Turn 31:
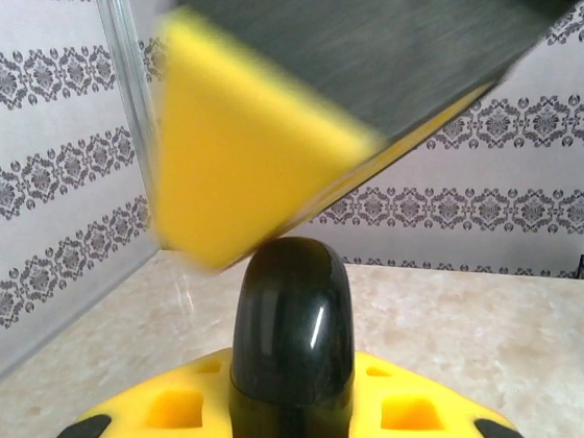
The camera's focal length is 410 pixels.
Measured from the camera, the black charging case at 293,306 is 6.3 centimeters away.
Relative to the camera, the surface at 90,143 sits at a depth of 66.5 centimeters.
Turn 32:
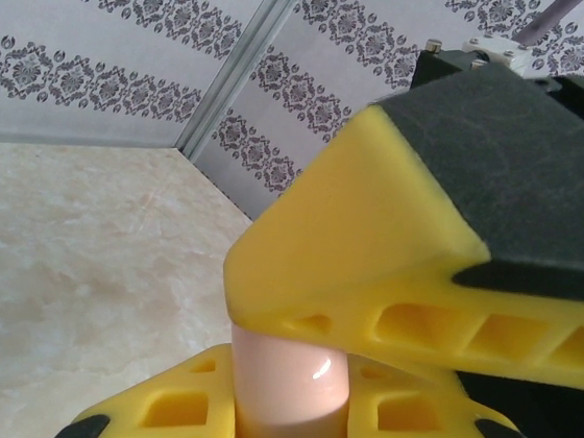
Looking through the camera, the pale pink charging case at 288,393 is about 6.2 centimeters away.
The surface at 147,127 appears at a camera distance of 68.6 centimeters.
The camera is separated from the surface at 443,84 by 6.6 centimeters.
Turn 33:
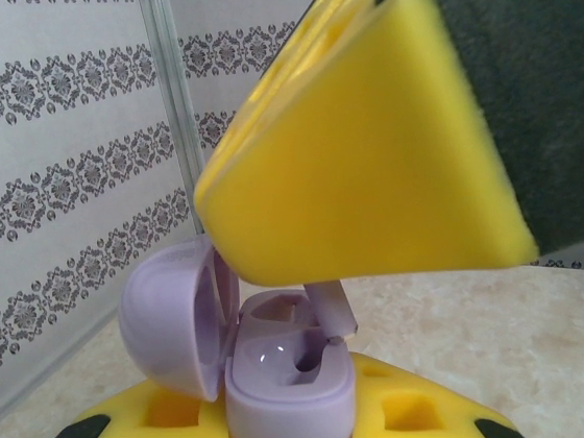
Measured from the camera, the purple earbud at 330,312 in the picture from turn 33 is 7.0 centimeters away.
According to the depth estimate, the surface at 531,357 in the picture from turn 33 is 45.7 centimeters from the camera.
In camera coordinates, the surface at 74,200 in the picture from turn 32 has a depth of 44.9 centimeters.
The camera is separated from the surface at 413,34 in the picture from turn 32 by 62.8 centimeters.
